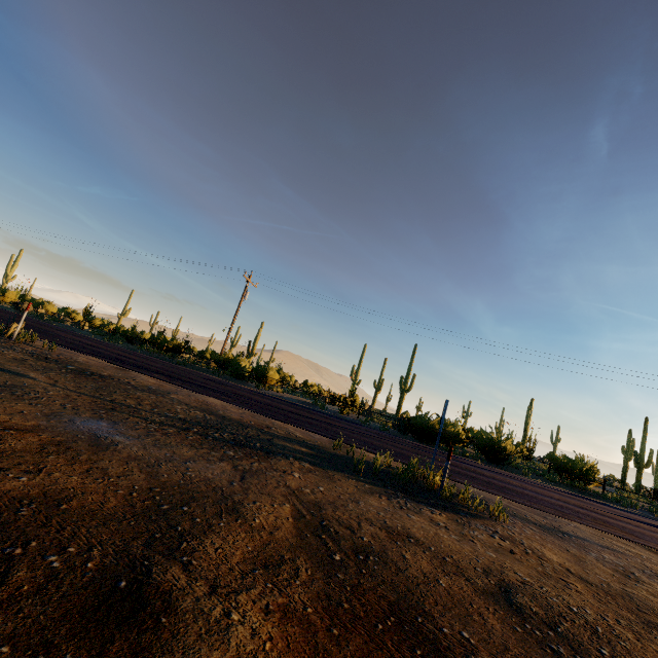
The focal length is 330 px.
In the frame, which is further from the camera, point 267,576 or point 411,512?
point 411,512

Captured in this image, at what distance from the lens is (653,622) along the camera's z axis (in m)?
3.54

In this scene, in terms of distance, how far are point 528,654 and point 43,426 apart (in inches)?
209

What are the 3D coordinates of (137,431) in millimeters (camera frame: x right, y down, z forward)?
(-2773, 1479, 4758)

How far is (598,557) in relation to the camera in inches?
210

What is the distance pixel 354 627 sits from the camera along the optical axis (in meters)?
2.16

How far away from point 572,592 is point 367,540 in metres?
2.44

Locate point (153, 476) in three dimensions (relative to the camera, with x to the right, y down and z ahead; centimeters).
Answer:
(-186, 157, 349)

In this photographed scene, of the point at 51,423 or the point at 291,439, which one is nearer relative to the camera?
the point at 51,423

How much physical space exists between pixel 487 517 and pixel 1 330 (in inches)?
522

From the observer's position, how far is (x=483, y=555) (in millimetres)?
4008

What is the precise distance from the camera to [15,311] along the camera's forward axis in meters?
26.8

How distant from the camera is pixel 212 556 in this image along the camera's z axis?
2414 mm

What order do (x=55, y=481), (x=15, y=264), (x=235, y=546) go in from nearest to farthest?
(x=235, y=546), (x=55, y=481), (x=15, y=264)

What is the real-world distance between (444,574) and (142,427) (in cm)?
446

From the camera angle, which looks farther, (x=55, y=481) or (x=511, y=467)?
(x=511, y=467)

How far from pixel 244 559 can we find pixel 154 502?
3.55ft

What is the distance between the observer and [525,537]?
5.18 meters

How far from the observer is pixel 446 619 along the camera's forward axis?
2535 millimetres

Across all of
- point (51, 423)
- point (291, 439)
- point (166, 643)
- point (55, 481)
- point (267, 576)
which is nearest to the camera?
point (166, 643)

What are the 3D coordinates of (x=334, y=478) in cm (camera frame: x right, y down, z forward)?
(9, 245, 538)

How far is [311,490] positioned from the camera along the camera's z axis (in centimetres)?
443

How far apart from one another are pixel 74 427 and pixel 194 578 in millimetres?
3219
